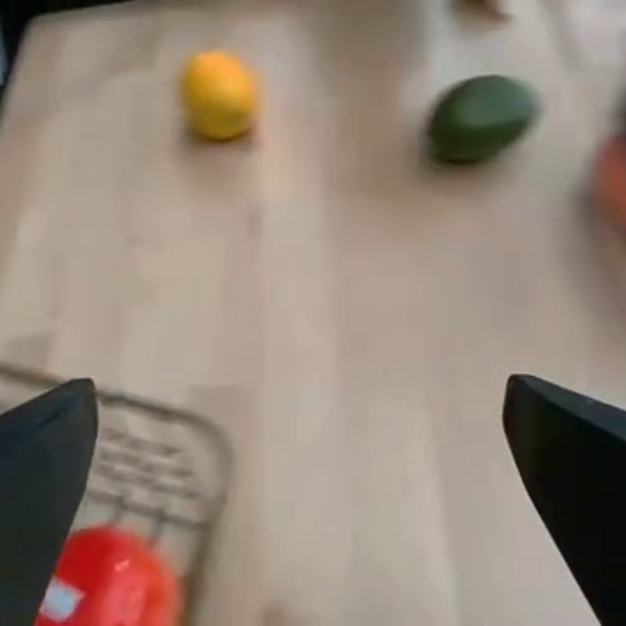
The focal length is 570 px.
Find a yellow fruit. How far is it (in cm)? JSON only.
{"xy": [218, 79], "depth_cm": 40.9}
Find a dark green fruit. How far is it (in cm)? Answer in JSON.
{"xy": [486, 112], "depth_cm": 36.1}
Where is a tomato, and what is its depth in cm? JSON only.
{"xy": [113, 585], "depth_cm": 24.0}
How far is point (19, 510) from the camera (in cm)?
8.0
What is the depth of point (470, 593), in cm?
27.2
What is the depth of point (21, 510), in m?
0.080
